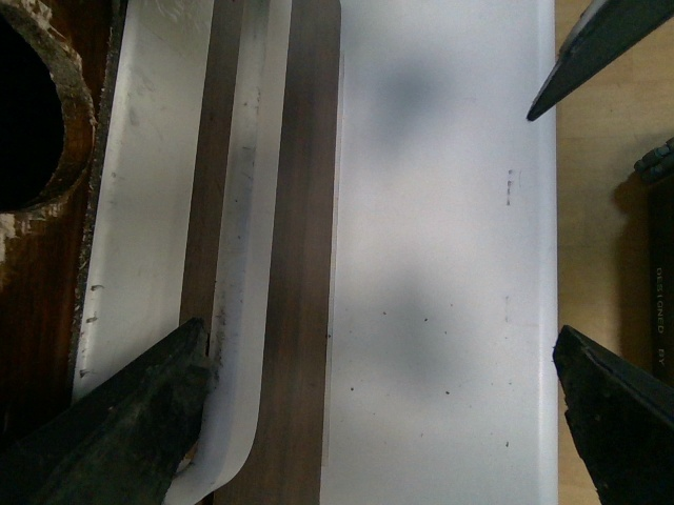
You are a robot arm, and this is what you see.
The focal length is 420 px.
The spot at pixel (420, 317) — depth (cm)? ~24.1 cm
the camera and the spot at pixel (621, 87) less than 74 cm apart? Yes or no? no
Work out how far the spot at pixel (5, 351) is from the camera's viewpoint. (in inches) ~3.0 in
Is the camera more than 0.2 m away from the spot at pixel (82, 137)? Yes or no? no
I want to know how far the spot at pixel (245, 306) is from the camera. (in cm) ~9.1 cm
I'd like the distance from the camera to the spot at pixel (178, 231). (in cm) ~10.9 cm
